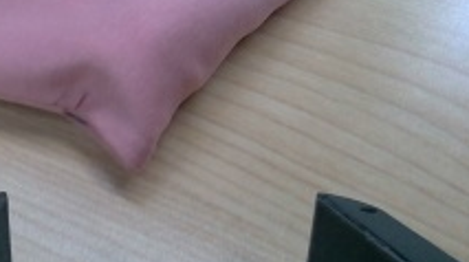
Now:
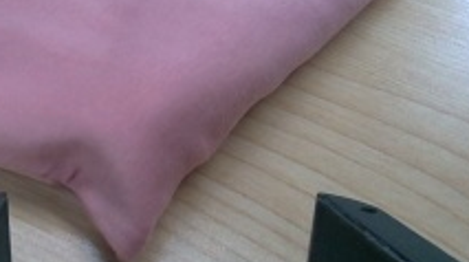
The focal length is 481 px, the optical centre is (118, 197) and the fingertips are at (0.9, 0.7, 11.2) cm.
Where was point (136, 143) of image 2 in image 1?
[139, 60]
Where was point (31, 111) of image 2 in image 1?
[38, 46]
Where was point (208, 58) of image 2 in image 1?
out of view
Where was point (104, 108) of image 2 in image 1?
[108, 34]
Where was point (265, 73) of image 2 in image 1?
[250, 7]
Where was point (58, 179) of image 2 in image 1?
[67, 107]
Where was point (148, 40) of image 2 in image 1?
out of view
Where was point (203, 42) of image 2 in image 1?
out of view
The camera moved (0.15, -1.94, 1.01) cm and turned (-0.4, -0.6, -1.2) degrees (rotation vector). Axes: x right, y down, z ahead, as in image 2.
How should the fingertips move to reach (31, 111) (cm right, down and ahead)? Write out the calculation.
Match in image 1: (38, 46)
Lens distortion: small
Without the rotation = (38, 46) rotated by (0.4, 0.6, 1.2) degrees = (46, 41)
Shift in y = 41 - 111 = -70 px
Pixels from centre = 41 - 197 = -156 px
Depth = (focal length * move down - pixels from centre * move ahead) / shift = (481 * (-1.94) - (-156) * 1.01) / (-70) = (-933.14 - (-157.56)) / (-70) = -775.58 / (-70) = 11.1 cm
Right of the camera = (x - centre x) * depth / focal length = (31 - 118) * 11.1 / 481 = -2.0 cm
Down from the camera = (y - centre y) * depth / focal length = (111 - 197) * 11.1 / 481 = -2.0 cm
Offset = (right, down, depth) - fingertips = (-2.0, -2.0, 11.1) - (0.9, 0.7, 11.2) = (-2.9, -2.7, -0.1) cm
Between the fingers? no
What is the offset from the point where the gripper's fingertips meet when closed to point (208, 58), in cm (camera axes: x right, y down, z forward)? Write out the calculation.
Match in image 1: out of view, so can't triangulate
Estimated depth: about 12.7 cm
Right of the camera = (x - centre x) * depth / focal length = (208 - 118) * 12.7 / 481 = 2.4 cm
Down from the camera = (y - centre y) * depth / focal length = (58 - 197) * 12.7 / 481 = -3.7 cm
Offset = (right, down, depth) - fingertips = (2.4, -3.7, 12.7) - (0.9, 0.7, 11.2) = (1.5, -4.4, 1.5) cm
Between the fingers? no
